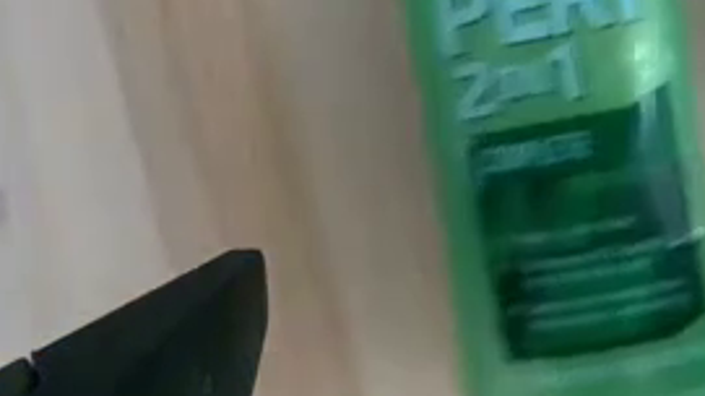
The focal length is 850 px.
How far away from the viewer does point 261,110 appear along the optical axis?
0.443 feet

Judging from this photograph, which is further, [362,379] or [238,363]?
[362,379]

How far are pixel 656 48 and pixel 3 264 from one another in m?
0.112

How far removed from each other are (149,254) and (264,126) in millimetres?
29

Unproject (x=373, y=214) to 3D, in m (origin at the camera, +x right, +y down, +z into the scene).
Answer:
(0.004, 0.003, 0.132)

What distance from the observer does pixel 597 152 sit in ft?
0.310

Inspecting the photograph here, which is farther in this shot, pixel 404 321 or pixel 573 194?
pixel 404 321

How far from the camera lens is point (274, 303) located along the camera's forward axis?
13.8 cm

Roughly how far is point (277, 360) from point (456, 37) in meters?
0.065

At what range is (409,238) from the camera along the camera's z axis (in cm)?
13.1

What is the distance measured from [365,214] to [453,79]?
0.038 meters

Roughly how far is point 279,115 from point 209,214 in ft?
0.065

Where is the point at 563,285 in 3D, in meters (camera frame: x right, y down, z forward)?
(0.025, 0.010, 0.097)

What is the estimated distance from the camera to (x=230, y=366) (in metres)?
0.098

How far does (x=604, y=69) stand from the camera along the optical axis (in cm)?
9.4

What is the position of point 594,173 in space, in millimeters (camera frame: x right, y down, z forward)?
(28, -3, 95)

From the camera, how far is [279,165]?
135 millimetres

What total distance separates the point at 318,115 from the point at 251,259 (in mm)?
34

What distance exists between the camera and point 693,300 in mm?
95

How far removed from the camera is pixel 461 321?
10.6cm

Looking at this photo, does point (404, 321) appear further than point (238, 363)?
Yes
